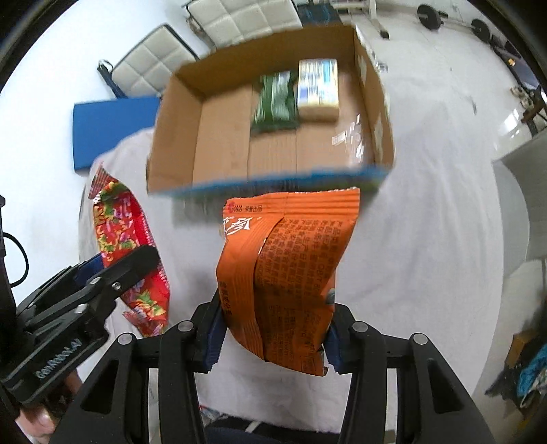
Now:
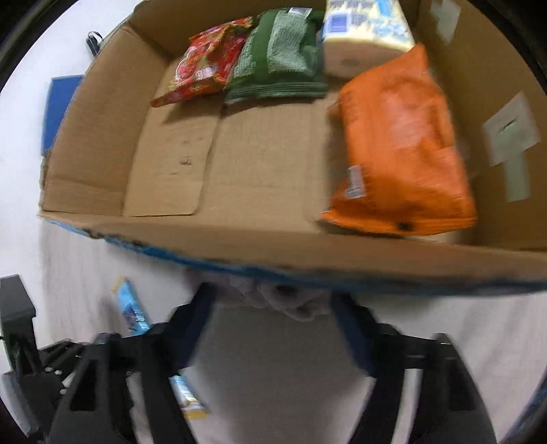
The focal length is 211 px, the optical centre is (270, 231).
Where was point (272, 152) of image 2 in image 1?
[276, 156]
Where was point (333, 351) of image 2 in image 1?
hidden
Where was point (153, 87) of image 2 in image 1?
[198, 116]
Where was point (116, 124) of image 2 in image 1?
[181, 141]
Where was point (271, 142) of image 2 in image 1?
[276, 152]
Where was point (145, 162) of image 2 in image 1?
[202, 163]
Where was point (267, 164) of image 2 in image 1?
[275, 161]
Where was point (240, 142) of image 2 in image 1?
[261, 152]
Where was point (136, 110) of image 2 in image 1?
[190, 132]
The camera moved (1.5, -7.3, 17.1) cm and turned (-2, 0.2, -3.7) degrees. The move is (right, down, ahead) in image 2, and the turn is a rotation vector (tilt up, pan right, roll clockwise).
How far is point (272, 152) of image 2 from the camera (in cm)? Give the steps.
Same point in image 1: (276, 156)
Lens distortion: small
Corrected for the turn = (276, 156) rotated by (2, -0.2, 3.7) degrees = (280, 148)
Disparity in x = 280 - 272 = 8 px, too small to triangulate
Depth by eye: about 14.1 cm
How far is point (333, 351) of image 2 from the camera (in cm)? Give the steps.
Same point in image 1: hidden, so can't triangulate
Depth by eye: about 11.9 cm
